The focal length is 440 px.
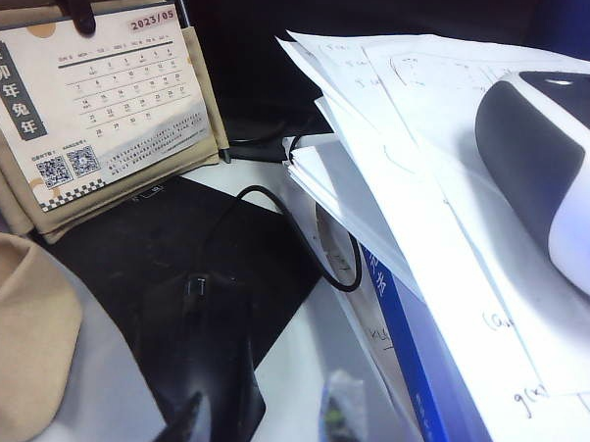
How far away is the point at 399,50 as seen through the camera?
306 mm

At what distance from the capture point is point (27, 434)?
20.0 cm

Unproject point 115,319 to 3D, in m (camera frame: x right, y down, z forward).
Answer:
(-0.105, 0.057, 0.264)

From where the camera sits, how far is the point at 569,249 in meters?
0.142

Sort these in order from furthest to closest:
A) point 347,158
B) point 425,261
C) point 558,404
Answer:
point 347,158
point 425,261
point 558,404

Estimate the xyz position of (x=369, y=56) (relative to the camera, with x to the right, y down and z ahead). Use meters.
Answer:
(0.049, -0.108, 0.292)

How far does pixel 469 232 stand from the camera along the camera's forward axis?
7.01 inches

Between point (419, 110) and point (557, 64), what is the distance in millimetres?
157

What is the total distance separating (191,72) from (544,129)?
1.001 ft

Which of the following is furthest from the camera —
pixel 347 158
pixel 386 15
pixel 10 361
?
pixel 386 15

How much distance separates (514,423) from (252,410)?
12.9 centimetres

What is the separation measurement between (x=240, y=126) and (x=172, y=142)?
103mm

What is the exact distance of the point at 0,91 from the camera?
28.0 centimetres

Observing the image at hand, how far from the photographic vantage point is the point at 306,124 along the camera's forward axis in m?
0.465

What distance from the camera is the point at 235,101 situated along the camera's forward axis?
468mm

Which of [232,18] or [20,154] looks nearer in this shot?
[20,154]

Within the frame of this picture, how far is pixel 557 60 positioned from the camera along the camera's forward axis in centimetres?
33.4

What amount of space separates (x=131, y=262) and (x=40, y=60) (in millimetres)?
144

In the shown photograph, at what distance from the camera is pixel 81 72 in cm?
31.7

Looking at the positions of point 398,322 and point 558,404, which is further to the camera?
point 398,322

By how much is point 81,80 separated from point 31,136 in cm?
5.3

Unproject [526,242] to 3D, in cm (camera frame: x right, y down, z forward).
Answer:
(9.2, 0.9, 17.5)

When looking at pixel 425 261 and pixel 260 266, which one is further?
pixel 260 266
